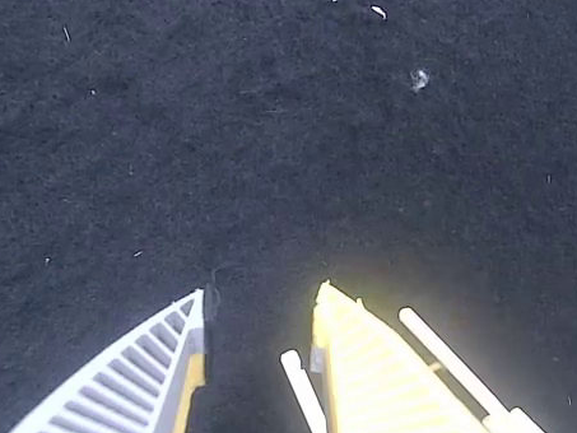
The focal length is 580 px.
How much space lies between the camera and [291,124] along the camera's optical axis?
0.695ft

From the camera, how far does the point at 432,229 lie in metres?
0.218

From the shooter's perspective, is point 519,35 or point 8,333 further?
point 519,35

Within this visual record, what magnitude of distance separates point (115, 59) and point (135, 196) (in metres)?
0.050

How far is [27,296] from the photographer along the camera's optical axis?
16.8cm

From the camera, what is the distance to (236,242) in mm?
192

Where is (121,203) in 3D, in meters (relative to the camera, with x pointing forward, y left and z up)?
(0.184, 0.053, 0.004)

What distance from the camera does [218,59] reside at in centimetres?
21.0

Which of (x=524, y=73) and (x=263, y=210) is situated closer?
(x=263, y=210)

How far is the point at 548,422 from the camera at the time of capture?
0.209 m

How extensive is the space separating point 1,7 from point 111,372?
0.144 metres

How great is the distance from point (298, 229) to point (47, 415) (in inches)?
4.67

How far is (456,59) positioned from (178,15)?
11.5 cm

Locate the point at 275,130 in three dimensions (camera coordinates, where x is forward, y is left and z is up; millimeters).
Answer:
(209, 5, 31)

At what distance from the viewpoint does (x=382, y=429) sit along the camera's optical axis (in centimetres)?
9.2

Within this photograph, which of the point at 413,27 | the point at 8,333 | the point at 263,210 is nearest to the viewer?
the point at 8,333

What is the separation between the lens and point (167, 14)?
20.9 cm

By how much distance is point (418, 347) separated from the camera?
0.664 ft

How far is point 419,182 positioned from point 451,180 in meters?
0.014

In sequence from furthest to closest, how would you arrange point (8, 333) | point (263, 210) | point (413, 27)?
point (413, 27)
point (263, 210)
point (8, 333)

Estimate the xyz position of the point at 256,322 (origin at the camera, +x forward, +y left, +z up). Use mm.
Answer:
(187, 10, -34)

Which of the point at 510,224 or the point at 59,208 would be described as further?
the point at 510,224

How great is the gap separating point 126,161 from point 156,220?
0.073 feet
